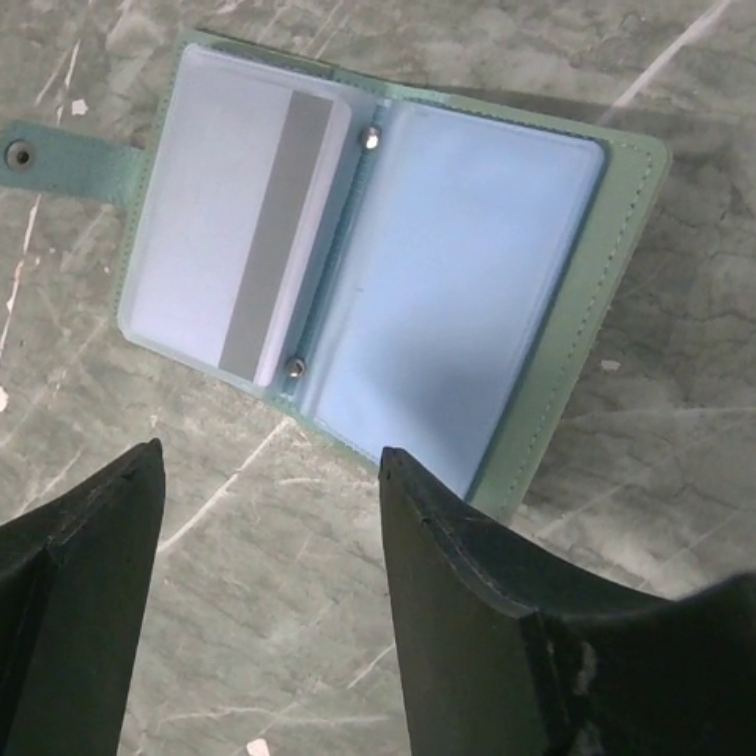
Operator: Would the green cover at <79, 166> need to move right to be level horizontally with the gripper, the gripper staying put? Return a boolean.
Robot: True
Operator: If the gripper were moved 4.9 centimetres forward, would its fingertips stop short of the green cover at <79, 166>? Return a boolean.
Robot: True
